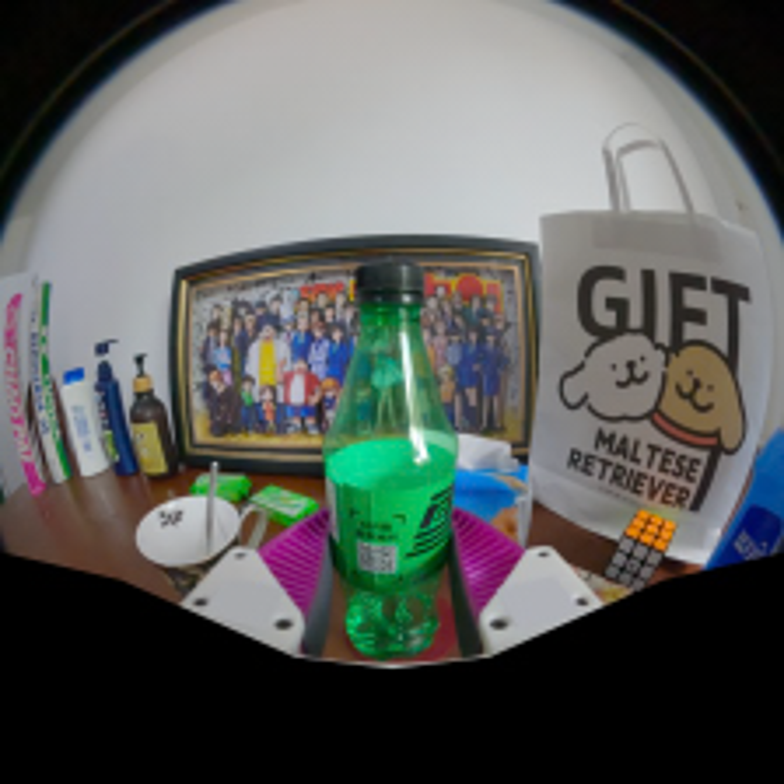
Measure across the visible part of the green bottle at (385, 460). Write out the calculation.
True size ≈ 4.4 cm
Edges: (327, 460), (453, 460)
Size in the image = 453 − 327 = 126 px
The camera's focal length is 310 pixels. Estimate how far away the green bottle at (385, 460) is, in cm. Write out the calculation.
Distance from the camera = focal length × true size ÷ size in the image = 310 × 4.4 ÷ 126 = 10.8 cm
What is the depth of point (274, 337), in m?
0.436
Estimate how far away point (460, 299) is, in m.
0.436
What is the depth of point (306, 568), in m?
0.094
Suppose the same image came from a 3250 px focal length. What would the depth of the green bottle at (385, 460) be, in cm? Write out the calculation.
Distance from the camera = focal length × true size ÷ size in the image = 3250 × 4.4 ÷ 126 = 113.5 cm
